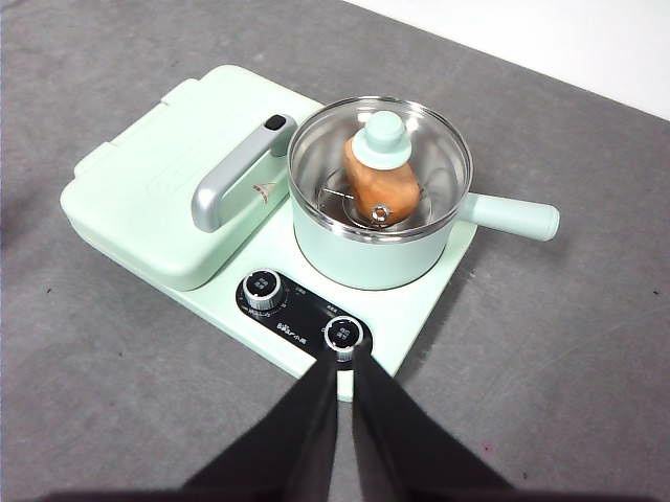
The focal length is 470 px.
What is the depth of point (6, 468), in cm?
39.2
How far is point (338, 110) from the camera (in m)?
0.432
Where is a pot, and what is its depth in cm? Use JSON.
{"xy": [361, 253], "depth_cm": 38.2}
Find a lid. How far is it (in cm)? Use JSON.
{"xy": [127, 199], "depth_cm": 43.7}
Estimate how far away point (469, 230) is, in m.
0.474
